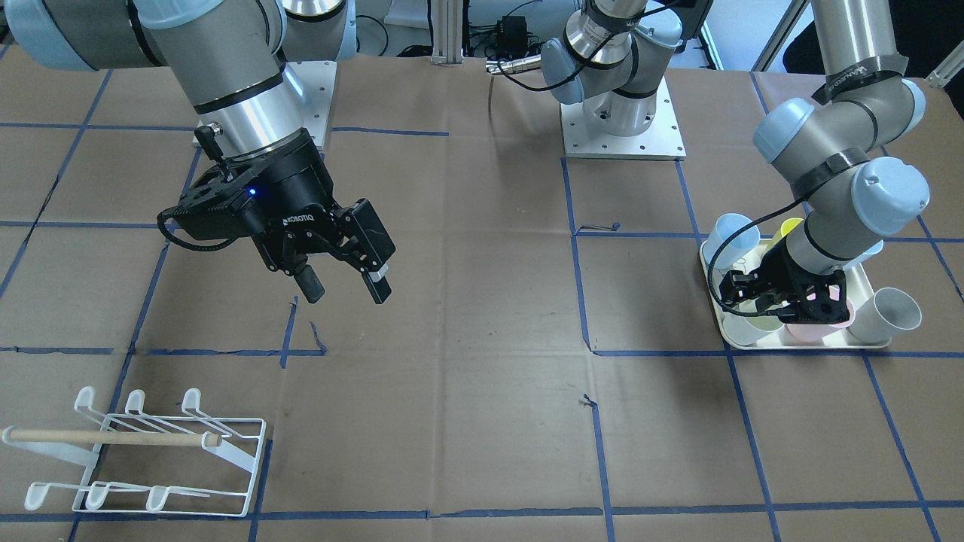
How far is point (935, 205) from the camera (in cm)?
106.1
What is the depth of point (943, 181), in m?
1.093
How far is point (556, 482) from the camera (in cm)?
76.4
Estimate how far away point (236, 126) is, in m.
0.418
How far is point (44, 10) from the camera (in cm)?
44.6
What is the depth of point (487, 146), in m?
1.087
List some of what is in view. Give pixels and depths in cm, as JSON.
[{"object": "grey cup", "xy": [887, 313], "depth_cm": 88.3}, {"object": "white wire cup rack", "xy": [133, 464], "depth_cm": 74.3}, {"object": "aluminium frame post", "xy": [447, 14], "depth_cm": 108.8}]
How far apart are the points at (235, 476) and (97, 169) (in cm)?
67.6
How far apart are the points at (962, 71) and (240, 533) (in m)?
1.718
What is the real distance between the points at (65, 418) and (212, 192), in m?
0.607
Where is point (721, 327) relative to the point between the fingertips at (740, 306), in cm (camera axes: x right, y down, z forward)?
-1.5, 3.7, 3.7
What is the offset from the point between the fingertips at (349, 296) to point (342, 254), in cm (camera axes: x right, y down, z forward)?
1.0, -4.1, -6.2
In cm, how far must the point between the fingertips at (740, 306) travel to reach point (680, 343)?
11.1
